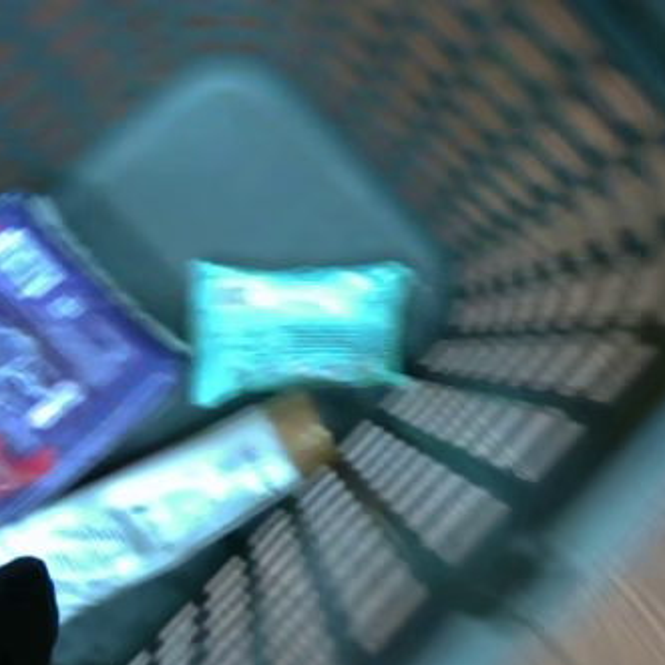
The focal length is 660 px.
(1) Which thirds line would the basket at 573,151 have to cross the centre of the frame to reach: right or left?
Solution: left
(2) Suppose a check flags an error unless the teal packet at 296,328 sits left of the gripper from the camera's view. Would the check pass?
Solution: yes
